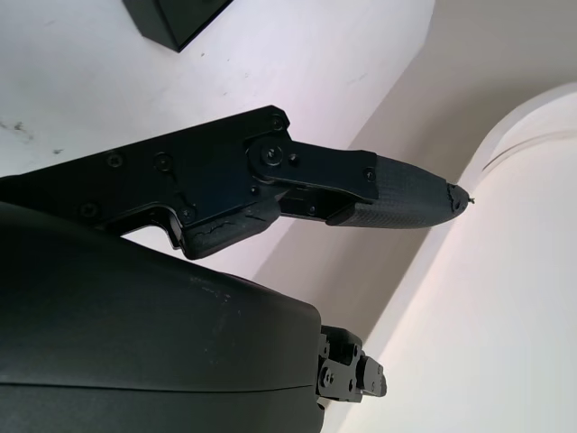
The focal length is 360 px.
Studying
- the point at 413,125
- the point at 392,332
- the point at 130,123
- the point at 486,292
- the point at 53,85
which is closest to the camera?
the point at 53,85

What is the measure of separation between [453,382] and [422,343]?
0.102 m

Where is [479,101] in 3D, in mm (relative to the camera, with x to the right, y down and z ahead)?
(561, -355, 1078)

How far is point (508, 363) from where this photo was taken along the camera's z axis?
78.0cm

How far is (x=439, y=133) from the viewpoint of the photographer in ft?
3.651

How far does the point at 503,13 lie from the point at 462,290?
0.731m

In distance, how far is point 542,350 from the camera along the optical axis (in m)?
0.772

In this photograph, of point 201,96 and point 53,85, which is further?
point 201,96

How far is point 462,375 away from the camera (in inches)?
31.20

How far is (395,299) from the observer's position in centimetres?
74.8

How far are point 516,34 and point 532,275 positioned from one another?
0.638m

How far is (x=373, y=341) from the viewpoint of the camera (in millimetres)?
718

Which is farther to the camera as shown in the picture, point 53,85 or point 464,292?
point 464,292

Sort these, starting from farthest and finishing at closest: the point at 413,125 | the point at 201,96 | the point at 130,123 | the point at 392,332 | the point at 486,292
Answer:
the point at 413,125, the point at 486,292, the point at 392,332, the point at 201,96, the point at 130,123

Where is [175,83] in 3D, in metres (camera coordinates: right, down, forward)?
(-0.102, -0.113, 0.297)

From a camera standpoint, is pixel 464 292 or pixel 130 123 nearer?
pixel 130 123

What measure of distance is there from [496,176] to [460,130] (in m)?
0.184

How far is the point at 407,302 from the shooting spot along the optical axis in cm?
73.9

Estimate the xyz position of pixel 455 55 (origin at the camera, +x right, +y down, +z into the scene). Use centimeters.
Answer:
(46.8, -47.4, 103.1)

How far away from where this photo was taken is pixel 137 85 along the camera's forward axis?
267 mm

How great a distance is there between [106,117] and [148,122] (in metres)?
0.038

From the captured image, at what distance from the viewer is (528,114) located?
85.8 cm

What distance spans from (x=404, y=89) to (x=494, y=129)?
0.275 metres
